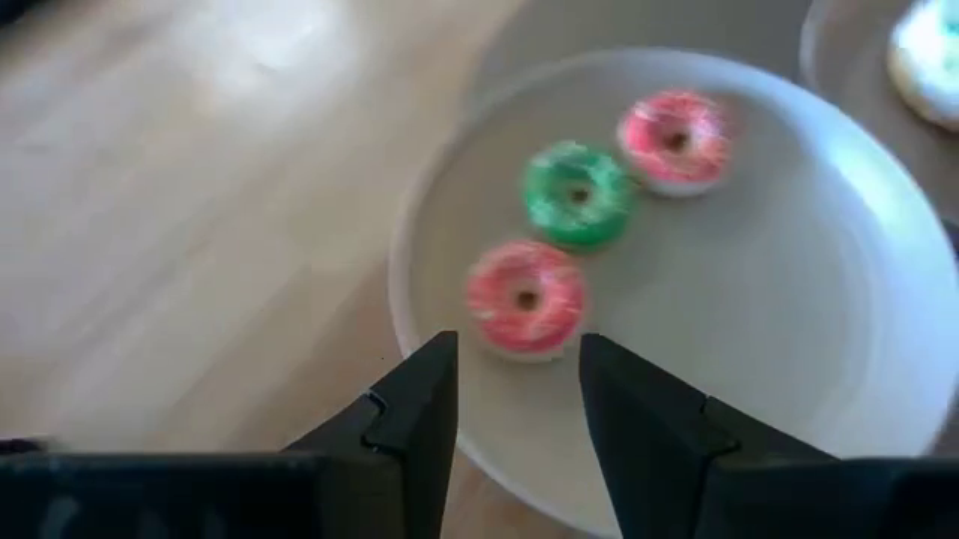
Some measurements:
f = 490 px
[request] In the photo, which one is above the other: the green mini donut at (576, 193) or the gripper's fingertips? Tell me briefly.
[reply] In the photo, the green mini donut at (576, 193) is above the gripper's fingertips.
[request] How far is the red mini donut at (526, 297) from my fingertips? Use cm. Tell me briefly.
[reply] Distance is 9.0 centimetres.
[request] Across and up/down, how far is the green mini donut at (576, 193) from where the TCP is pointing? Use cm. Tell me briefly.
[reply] Shift 3.0 centimetres right and 1.6 centimetres up.
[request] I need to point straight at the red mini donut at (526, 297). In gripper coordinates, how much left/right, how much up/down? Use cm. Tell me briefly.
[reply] Shift 0.7 centimetres right and 2.1 centimetres down.
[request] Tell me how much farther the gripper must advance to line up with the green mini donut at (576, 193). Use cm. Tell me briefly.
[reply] 11.6 centimetres forward.
